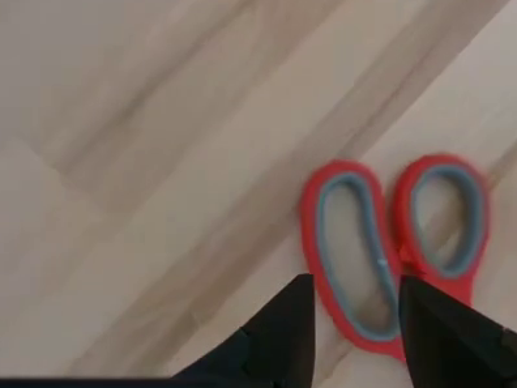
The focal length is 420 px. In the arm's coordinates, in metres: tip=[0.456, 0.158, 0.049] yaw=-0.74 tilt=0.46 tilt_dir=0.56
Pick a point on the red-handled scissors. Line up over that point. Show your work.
Red-handled scissors: pixel (391, 243)
Where the gripper would land: (326, 279)
Gap right in the image ≈ 0.023 m
Gap up in the image ≈ 0.013 m
Image right, in the arm's axes = (cos(yaw), sin(yaw)) = (cos(-0.74), sin(-0.74)) = (0.738, -0.674)
Image up, in the arm's axes = (-sin(yaw), cos(yaw)) = (0.674, 0.738)
Move = gap right × image right + gap up × image up = 0.023 × (0.738, -0.674) + 0.013 × (0.674, 0.738) = (0.026, -0.006) m
New position = tip + move = (0.456, 0.158) + (0.026, -0.006) = (0.482, 0.152) m
Distance to move = √(0.026² + (-0.006)²) = 0.027 m
Lined up already (within 0.02 m)? 0.027 ≥ 0.02, so no
